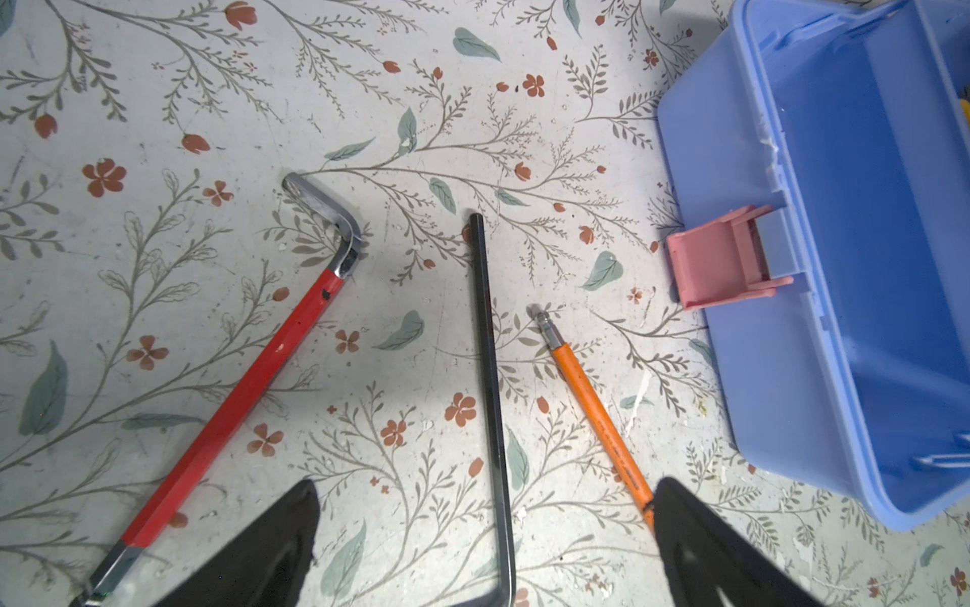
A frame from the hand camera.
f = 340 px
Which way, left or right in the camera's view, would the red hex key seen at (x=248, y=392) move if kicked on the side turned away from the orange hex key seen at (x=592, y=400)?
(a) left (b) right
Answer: b
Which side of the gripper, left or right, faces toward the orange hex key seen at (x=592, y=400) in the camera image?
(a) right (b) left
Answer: a
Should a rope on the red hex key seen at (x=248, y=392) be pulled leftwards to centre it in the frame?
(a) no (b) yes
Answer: a
